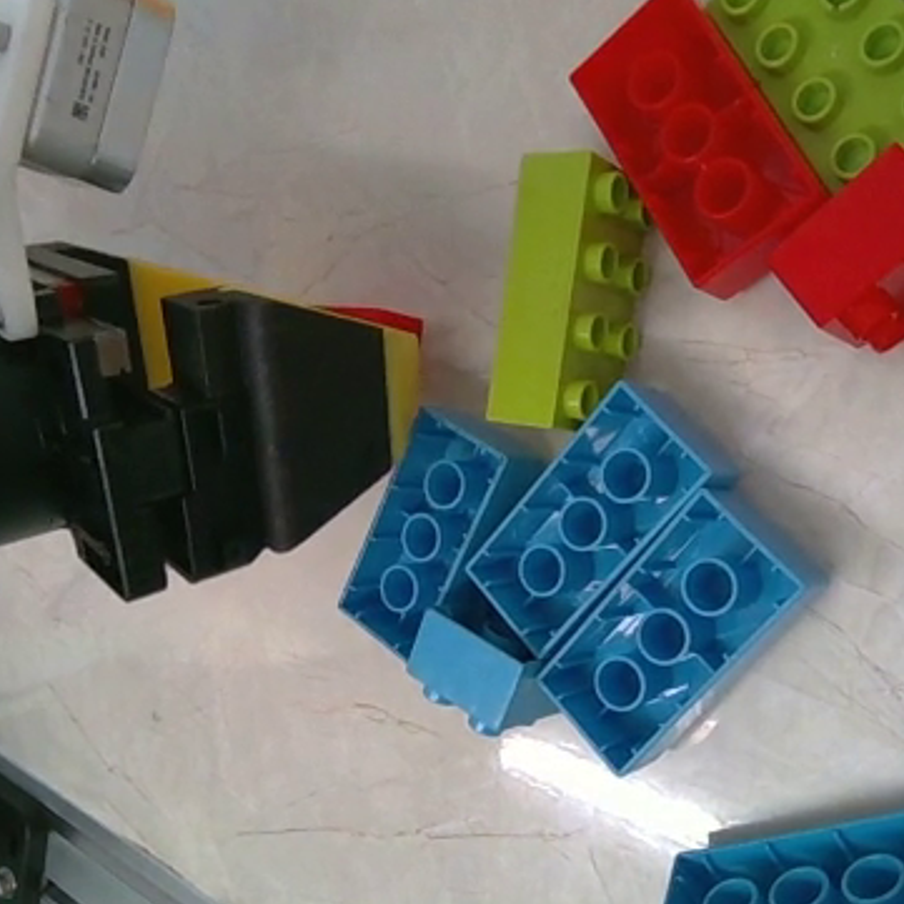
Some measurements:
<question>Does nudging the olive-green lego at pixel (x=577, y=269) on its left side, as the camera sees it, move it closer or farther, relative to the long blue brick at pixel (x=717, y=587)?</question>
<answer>closer</answer>
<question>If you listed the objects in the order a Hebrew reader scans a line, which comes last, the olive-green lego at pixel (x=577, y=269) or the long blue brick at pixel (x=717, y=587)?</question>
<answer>the olive-green lego</answer>
